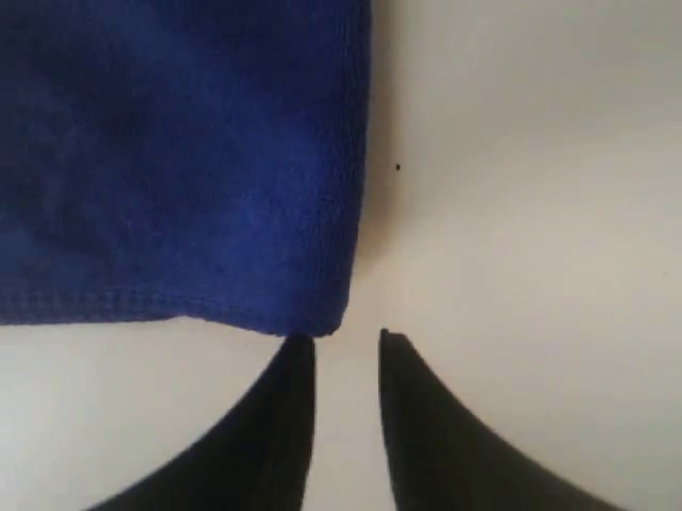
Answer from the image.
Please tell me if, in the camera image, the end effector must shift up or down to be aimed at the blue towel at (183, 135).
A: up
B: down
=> A
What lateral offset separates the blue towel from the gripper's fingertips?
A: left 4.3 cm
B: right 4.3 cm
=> A
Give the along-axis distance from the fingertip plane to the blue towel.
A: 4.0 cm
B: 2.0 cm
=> A
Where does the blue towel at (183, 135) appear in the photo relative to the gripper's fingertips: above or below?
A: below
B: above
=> B
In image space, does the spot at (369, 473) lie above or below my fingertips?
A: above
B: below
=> B
